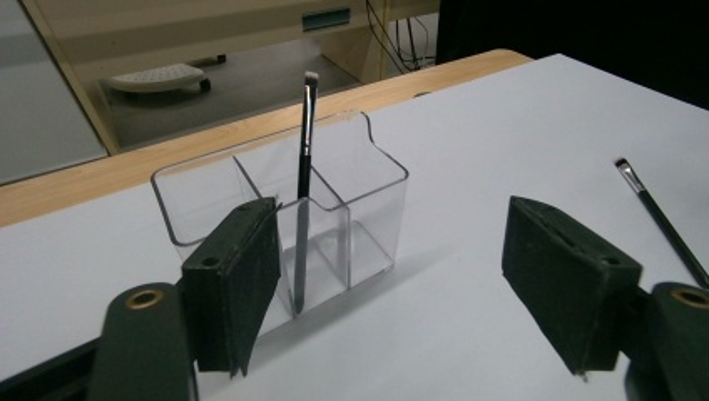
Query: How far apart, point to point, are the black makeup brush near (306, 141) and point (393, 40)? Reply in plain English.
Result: Straight line: 172.7 centimetres.
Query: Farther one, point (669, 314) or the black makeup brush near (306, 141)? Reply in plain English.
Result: The black makeup brush near (306, 141) is the farther one.
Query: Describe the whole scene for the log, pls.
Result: A black two-jaw gripper is open over a white-covered table with a wooden edge. A clear compartmented holder sits on the left with one slim dark brush standing in it, and a similar brush lies on the table at the right. Behind the table there's a grey floor, some furniture and a few cables.
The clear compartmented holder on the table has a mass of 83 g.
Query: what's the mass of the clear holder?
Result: The clear holder has a mass of 83 g.
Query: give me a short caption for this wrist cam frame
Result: Gripper facing a clear brush organizer
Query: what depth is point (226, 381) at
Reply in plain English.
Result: Roughly 20.7 centimetres from the viewpoint.
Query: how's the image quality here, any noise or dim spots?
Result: It's a bit dim and grainy, with the top right corner nearly black, but the main objects are still clear.
